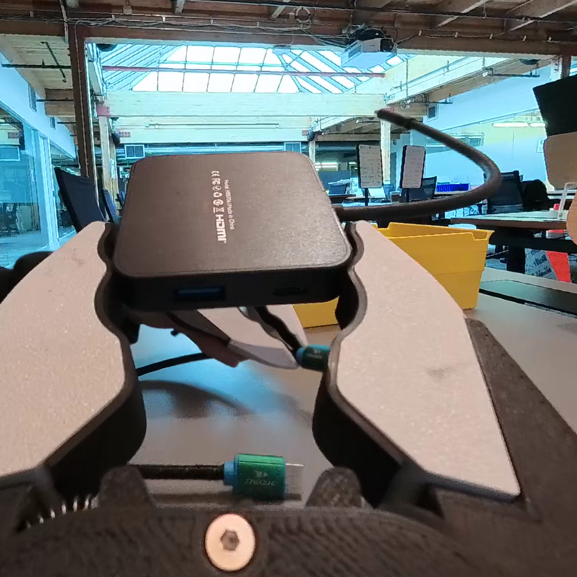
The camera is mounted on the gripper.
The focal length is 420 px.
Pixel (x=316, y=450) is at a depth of 11 in.
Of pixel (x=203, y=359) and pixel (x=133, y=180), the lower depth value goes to pixel (x=133, y=180).
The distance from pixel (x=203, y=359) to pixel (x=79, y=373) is 14 in.
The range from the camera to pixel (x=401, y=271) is 4 in.
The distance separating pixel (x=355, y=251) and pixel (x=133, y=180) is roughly 3 in.
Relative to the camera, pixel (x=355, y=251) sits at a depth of 5 in.
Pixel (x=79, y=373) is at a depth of 3 in.
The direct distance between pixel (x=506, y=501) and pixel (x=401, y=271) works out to 2 in.
